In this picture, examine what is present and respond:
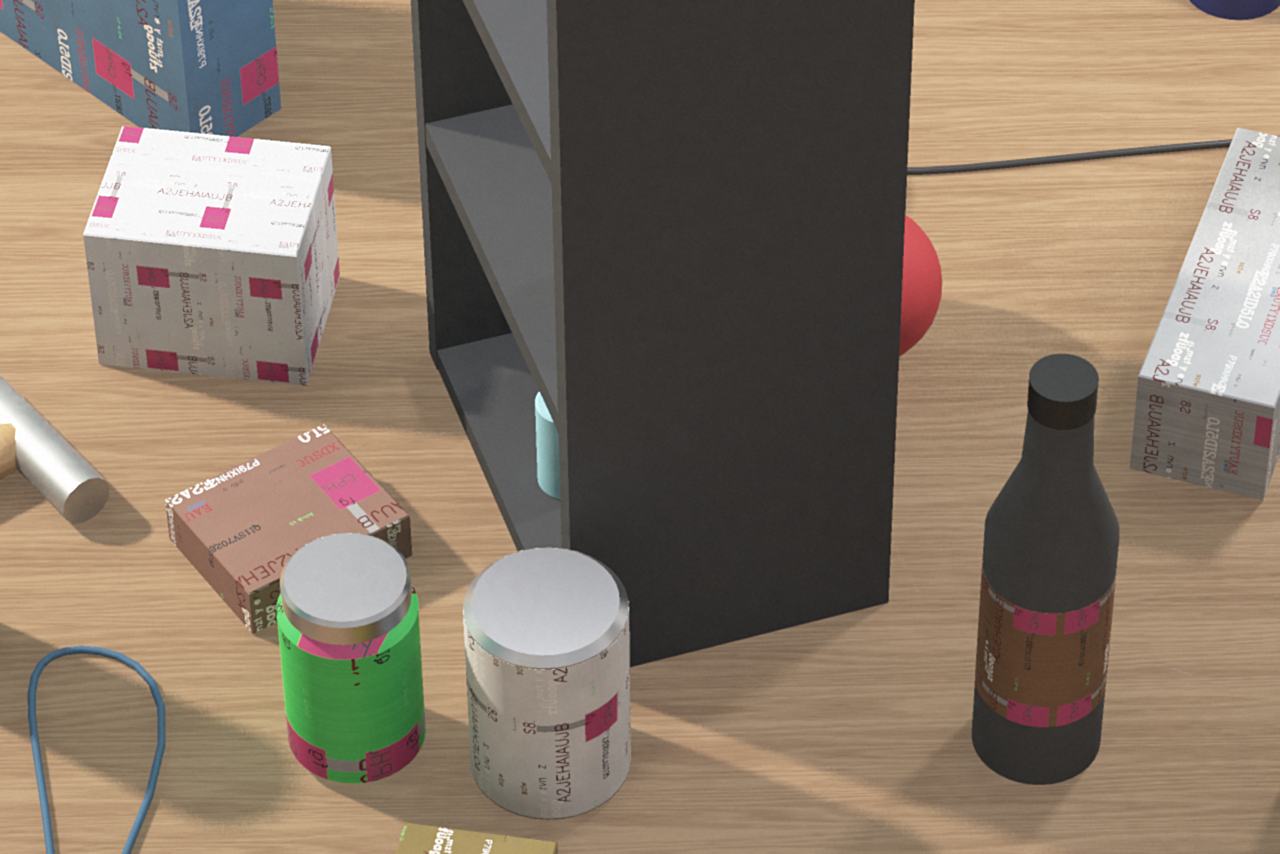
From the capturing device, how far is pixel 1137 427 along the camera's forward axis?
226.9cm

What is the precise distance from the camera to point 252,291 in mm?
2296

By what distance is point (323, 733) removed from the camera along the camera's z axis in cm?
212.0

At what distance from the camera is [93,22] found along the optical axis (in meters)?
2.46

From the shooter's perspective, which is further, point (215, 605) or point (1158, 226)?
point (1158, 226)

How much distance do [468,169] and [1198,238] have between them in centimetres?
37.5

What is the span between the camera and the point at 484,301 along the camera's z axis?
232.3 cm

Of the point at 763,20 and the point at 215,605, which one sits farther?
the point at 215,605

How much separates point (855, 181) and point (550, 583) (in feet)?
0.75

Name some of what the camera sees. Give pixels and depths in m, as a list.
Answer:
- bottle [1047, 590]: 2.054 m
- box [1220, 339]: 2.263 m

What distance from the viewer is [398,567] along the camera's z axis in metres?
2.10

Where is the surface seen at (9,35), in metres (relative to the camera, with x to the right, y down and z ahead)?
(-0.342, -0.212, 2.531)

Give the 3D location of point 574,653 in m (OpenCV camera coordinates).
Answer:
(-0.029, 0.100, 2.057)

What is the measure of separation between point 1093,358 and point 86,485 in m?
0.51

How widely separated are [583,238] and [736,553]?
0.23 m

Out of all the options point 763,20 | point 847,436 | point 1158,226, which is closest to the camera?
point 763,20

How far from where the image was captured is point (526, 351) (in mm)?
2125

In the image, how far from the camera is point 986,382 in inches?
91.95
